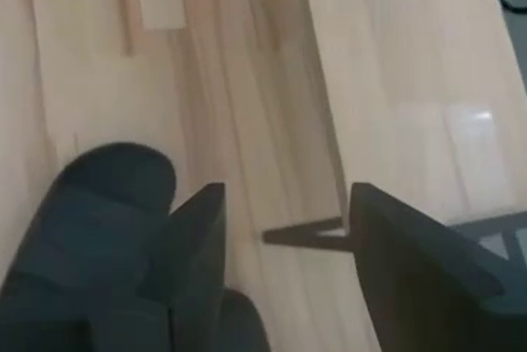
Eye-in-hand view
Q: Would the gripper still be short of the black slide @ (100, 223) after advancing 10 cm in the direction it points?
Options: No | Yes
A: Yes
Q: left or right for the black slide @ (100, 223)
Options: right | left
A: left
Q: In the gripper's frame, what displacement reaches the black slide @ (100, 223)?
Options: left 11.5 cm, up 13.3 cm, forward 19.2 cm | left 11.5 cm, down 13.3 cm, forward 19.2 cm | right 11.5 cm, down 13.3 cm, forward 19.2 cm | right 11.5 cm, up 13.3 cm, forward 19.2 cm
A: left 11.5 cm, down 13.3 cm, forward 19.2 cm
